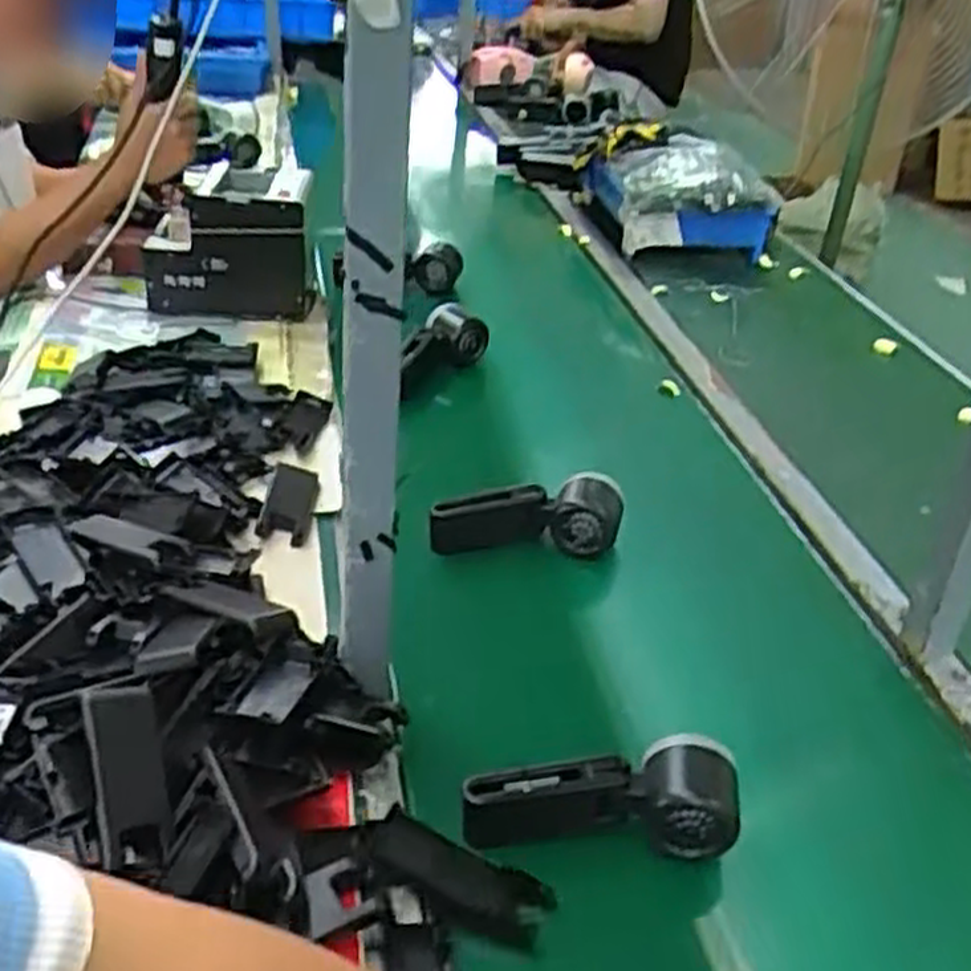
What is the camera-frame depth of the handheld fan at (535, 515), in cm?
88.1
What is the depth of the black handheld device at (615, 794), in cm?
61.5
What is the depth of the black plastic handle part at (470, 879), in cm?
59.0
